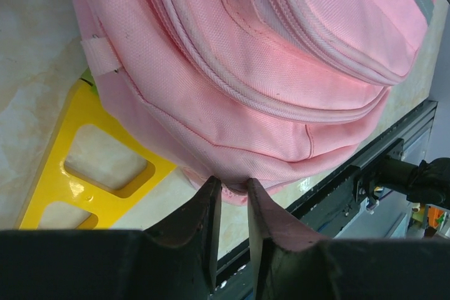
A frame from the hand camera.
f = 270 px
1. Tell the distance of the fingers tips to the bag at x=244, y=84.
0.056m
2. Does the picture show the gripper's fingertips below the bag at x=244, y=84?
yes
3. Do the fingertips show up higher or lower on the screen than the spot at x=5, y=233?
higher
